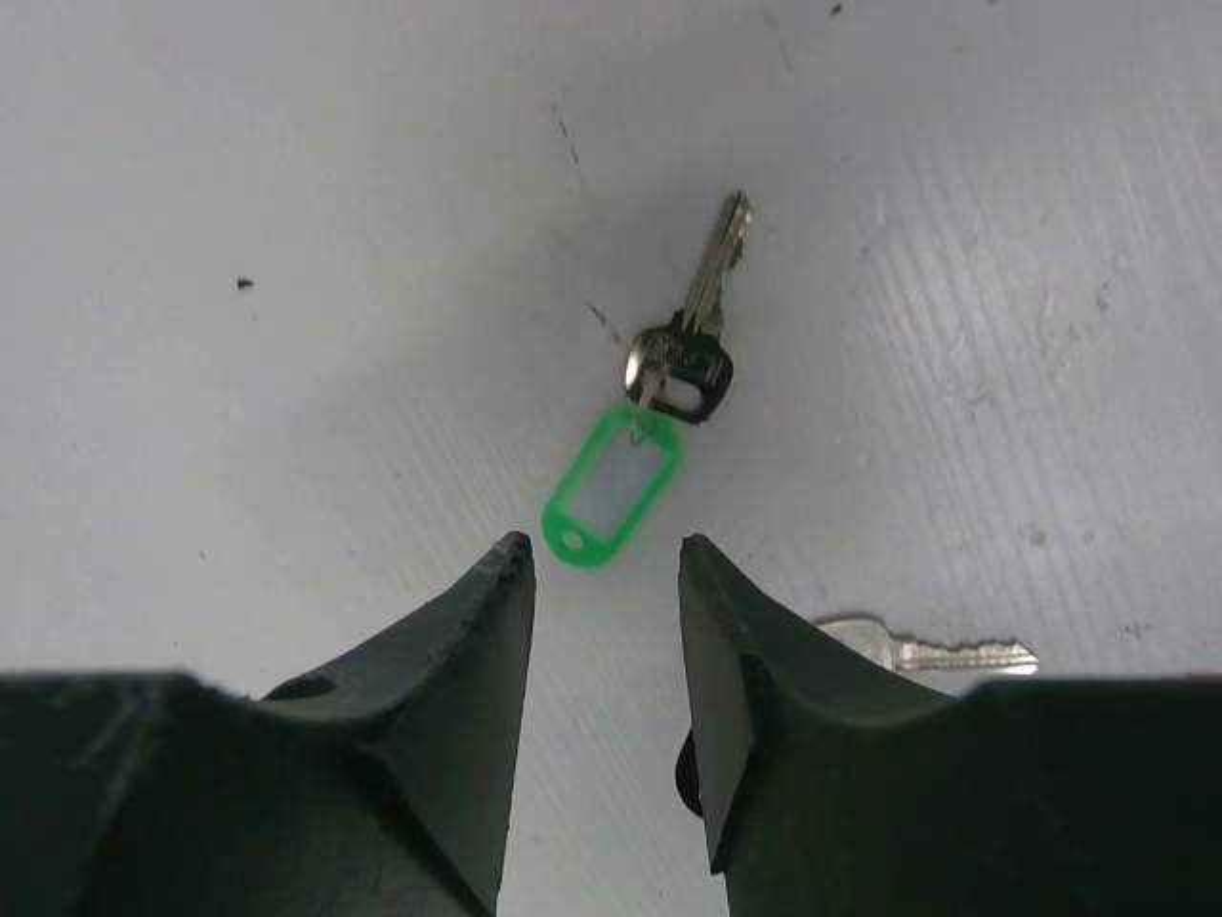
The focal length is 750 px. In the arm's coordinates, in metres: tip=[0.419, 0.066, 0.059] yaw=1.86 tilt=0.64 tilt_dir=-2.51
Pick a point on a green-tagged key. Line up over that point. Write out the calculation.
Green-tagged key: at (615, 488)
Going straight down, the gripper lands at: (648, 489)
Gap right in the image ≈ -0.008 m
Gap up in the image ≈ 0.000 m
Image right, in the arm's axes = (cos(yaw), sin(yaw)) = (cos(1.86), sin(1.86)) = (-0.285, 0.958)
Image up, in the arm's axes = (-sin(yaw), cos(yaw)) = (-0.958, -0.285)
Move = gap right × image right + gap up × image up = -0.008 × (-0.285, 0.958) + 0.000 × (-0.958, -0.285) = (0.002, -0.008) m
Target = tip + move = (0.419, 0.066) + (0.002, -0.008) = (0.421, 0.058) m
Length of the move = √(0.002² + (-0.008)²) = 0.008 m
Already lined up (within 0.02 m)? 0.008 < 0.02, so yes
